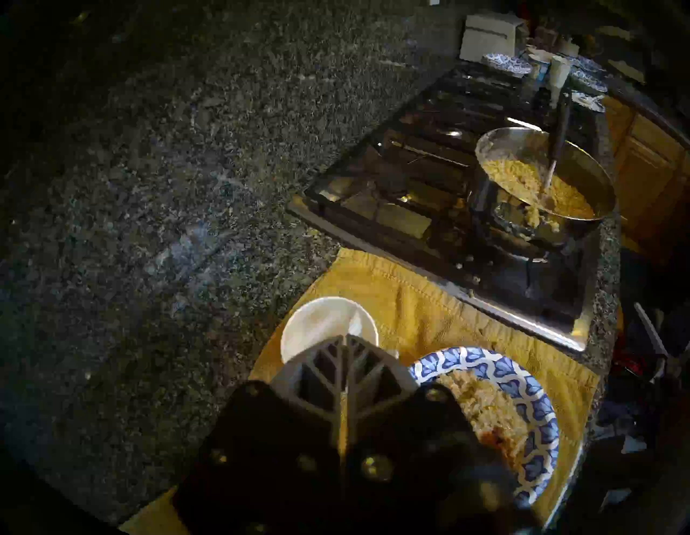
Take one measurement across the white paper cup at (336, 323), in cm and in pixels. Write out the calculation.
True size ≈ 8.3 cm
Endpoints: (282, 334), (371, 317)
Apparent size = √((371 − 282)² + (334 − 317)²) = 91 px
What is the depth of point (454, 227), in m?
0.402
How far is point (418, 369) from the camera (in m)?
0.271
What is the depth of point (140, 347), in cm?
36.0
